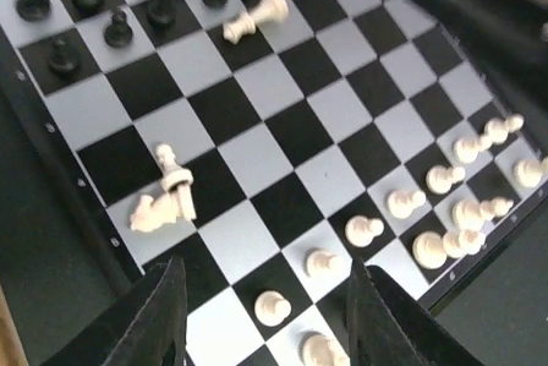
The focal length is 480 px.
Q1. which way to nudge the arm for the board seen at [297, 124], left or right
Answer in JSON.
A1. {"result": "right"}

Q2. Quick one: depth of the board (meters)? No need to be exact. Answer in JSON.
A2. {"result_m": 0.28}

